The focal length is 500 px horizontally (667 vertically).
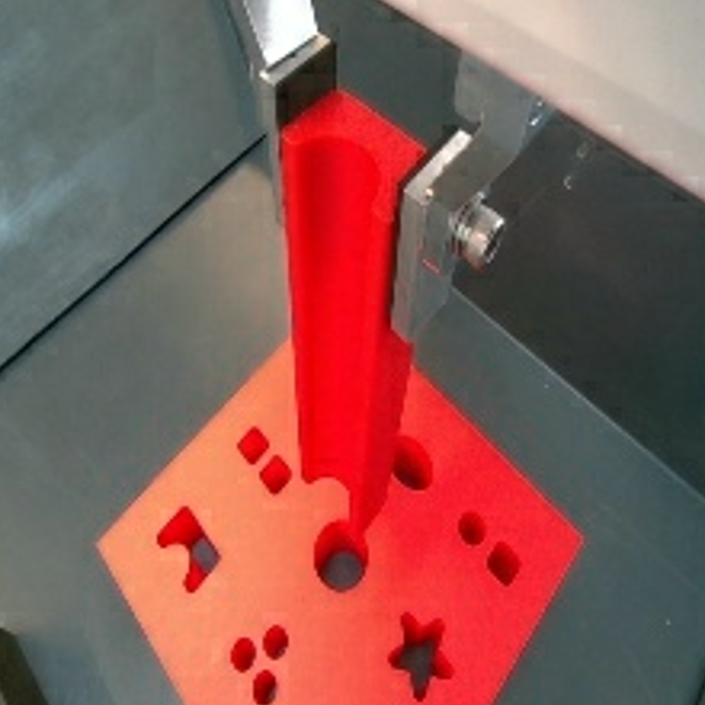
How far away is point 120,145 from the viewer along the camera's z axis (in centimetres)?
48.4

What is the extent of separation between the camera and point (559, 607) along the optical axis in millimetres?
354

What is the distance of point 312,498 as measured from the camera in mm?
335

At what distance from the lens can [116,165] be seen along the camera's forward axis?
1.583ft

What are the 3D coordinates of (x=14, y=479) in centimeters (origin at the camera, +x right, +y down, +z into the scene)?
(-27.5, 7.7, 39.1)

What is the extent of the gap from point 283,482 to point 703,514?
1.029ft

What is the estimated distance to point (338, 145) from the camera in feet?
0.414

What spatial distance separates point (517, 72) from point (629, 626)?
0.363m

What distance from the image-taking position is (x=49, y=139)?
17.87 inches

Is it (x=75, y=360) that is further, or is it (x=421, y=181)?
(x=75, y=360)

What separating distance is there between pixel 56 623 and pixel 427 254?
366 mm

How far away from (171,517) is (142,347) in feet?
0.519

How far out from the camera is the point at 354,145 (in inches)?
4.90

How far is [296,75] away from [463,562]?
26.0 cm

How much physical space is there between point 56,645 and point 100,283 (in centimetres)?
24.9

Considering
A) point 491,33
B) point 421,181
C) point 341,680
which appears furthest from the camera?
point 341,680

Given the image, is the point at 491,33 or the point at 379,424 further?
the point at 379,424

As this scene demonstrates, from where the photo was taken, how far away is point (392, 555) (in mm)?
320

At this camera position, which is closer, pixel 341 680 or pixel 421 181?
pixel 421 181

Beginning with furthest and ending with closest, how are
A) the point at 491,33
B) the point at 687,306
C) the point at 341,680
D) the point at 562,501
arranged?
the point at 562,501 > the point at 687,306 > the point at 341,680 > the point at 491,33

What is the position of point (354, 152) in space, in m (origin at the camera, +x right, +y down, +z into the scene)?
(0.000, -0.038, 0.125)

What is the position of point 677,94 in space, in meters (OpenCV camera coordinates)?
(0.040, -0.024, 0.062)

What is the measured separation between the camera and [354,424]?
0.181 metres
